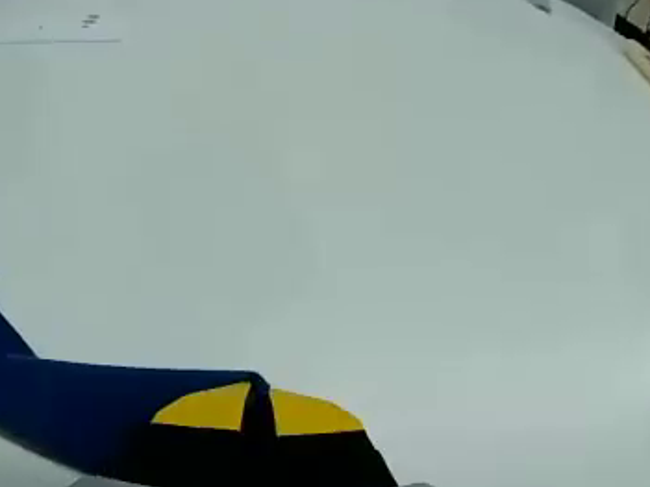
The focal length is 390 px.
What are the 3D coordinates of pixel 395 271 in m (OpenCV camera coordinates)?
(0.033, 0.013, 0.182)

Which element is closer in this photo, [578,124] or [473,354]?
[473,354]

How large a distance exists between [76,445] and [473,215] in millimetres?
217

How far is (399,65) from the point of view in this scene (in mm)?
285

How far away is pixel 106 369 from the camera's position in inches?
4.63

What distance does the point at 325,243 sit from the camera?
181 millimetres

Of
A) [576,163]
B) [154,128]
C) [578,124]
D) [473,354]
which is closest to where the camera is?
[473,354]

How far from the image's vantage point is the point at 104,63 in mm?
220

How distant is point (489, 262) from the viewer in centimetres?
19.8

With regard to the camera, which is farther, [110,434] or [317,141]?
[317,141]

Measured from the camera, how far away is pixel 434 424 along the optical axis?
0.146 metres

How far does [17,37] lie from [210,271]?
0.290m

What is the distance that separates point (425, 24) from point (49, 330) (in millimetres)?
405

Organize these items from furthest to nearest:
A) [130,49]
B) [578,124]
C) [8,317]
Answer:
1. [578,124]
2. [130,49]
3. [8,317]

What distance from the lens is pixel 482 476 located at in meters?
0.137

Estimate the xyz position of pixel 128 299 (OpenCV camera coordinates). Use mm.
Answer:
(-79, 24, 144)

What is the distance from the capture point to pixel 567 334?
0.605 ft

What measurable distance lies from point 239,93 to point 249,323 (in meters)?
0.147

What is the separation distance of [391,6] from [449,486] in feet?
1.361

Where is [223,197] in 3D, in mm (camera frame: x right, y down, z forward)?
(-49, -22, 182)

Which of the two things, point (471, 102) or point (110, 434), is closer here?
point (110, 434)

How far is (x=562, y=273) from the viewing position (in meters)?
0.206

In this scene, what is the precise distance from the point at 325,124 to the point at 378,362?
0.139 metres
